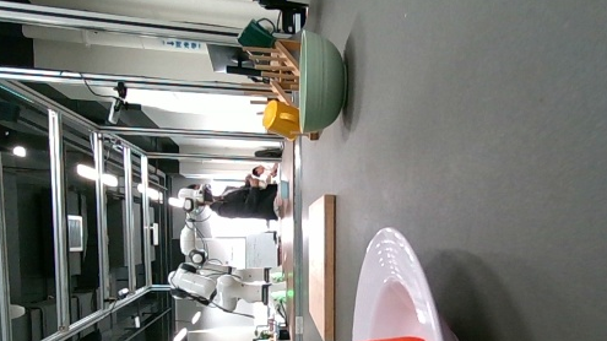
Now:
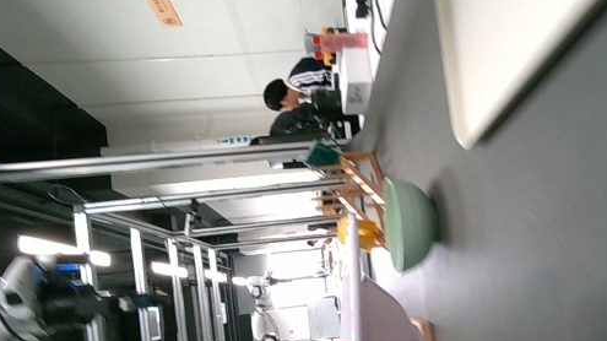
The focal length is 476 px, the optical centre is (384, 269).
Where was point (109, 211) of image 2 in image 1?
[20, 80]
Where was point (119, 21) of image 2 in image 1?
out of view
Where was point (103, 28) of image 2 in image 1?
out of view
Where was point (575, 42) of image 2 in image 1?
out of view
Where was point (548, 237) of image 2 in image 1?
[416, 30]
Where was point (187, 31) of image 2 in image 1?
out of view
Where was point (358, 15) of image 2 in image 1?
out of view
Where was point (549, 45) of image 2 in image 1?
out of view
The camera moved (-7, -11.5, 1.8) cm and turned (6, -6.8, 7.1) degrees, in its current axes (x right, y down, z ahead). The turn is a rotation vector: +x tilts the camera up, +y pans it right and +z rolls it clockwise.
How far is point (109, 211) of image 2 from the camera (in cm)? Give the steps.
Match in image 1: (20, 80)
Lens distortion: small
Corrected for the turn = (20, 80) rotated by (-6, 6.8, -7.1) degrees = (96, 185)
Parallax in y = 185 - 211 = -26 px
Pixels from centre = 185 - 269 = -84 px
Depth = (focal length × move down - pixels from centre × move ahead) / parallax = (476 × (-11.5) - (-84) × 1.8) / (-26) = (-5474 - (-151.2)) / (-26) = -5322.8 / (-26) = 204.7 cm
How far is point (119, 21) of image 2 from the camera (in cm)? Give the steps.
Match in image 1: out of view, so can't triangulate
Depth ≈ 359.4 cm
